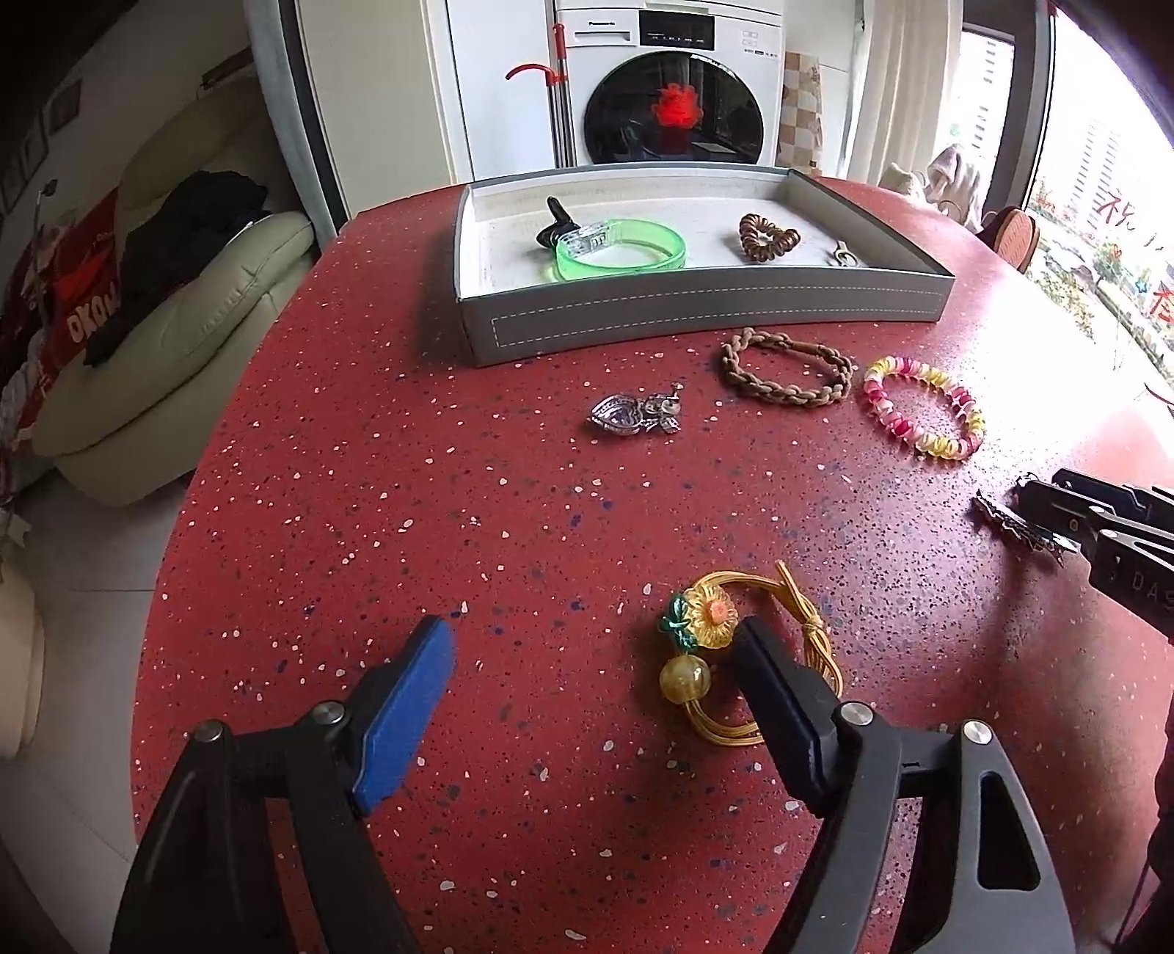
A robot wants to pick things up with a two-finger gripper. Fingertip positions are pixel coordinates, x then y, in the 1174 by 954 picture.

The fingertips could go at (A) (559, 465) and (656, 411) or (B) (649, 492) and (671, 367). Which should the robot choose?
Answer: B

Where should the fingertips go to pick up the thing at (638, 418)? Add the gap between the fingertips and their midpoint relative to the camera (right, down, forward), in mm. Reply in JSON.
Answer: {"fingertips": [[542, 416], [728, 412]], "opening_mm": 72, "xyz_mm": [17, -34, 170]}

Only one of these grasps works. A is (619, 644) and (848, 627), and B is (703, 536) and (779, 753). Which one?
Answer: A

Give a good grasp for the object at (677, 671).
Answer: [[649, 578], [831, 714]]

